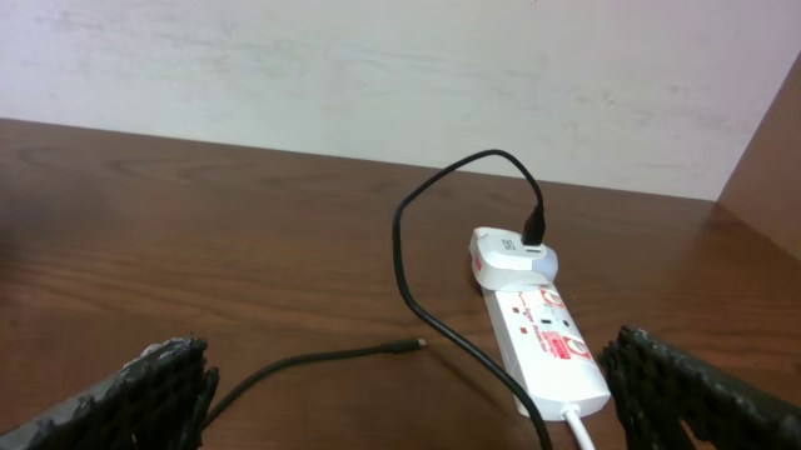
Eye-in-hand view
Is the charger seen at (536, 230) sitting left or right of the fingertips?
right
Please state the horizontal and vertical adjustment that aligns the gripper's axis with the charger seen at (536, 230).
120 mm right, 81 mm down
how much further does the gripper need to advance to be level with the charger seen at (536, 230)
248 mm
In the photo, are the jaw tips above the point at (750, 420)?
yes
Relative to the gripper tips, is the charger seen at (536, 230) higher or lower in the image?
higher
